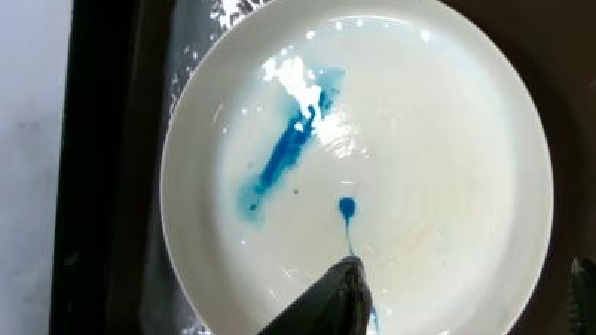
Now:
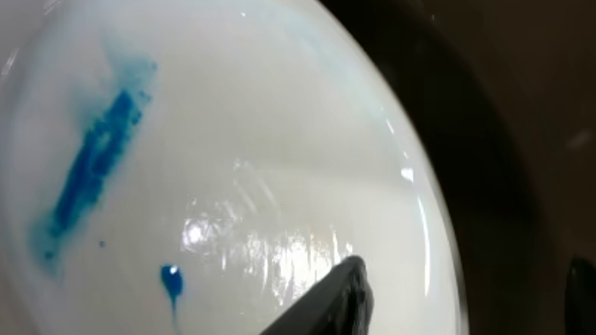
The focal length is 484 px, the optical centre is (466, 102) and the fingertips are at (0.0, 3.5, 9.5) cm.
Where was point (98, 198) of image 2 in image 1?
[296, 160]
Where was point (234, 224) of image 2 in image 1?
[394, 160]
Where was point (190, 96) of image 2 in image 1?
[367, 87]
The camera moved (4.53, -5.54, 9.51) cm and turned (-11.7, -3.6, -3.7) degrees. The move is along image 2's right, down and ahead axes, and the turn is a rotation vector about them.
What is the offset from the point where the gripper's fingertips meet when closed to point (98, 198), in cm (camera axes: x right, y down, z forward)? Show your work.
Match in image 1: (296, 160)
Lens distortion: small
With the camera's turn undone = (296, 160) rotated by (11.7, 3.6, 3.7) degrees = (330, 51)
Disparity in x = 330 - 98 = 232 px
Pixels from centre = 330 - 466 = -136 px
Depth = (focal length · move right - pixels from centre · move ahead) / disparity = (484 · 4.53 - (-136) · 9.51) / 232 = (2192.52 - (-1293.36)) / 232 = 3485.88 / 232 = 15.0 cm
Right of the camera ≈ -11.6 cm
Down from the camera ≈ 3.0 cm
Offset = (right, down, depth) - fingertips = (-11.6, 3.0, 15.0) - (0.0, 3.5, 9.5) = (-11.6, -0.5, 5.5) cm
Between the fingers? no
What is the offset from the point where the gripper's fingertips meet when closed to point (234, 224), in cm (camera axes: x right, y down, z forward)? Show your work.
Match in image 1: (394, 160)
Lens distortion: small
With the camera's turn undone = (394, 160) rotated by (11.7, 3.6, 3.7) degrees = (425, 57)
Disparity in x = 425 - 234 = 191 px
Pixels from centre = 425 - 466 = -41 px
Depth = (focal length · move right - pixels from centre · move ahead) / disparity = (484 · 4.53 - (-41) · 9.51) / 191 = (2192.52 - (-389.91)) / 191 = 2582.43 / 191 = 13.5 cm
Right of the camera = (x - centre x) · depth / focal length = (234 - 466) · 13.5 / 484 = -6.5 cm
Down from the camera = (y - centre y) · depth / focal length = (224 - 102) · 13.5 / 484 = 3.4 cm
Offset = (right, down, depth) - fingertips = (-6.5, 3.4, 13.5) - (0.0, 3.5, 9.5) = (-6.5, -0.1, 4.0) cm
Between the fingers? no
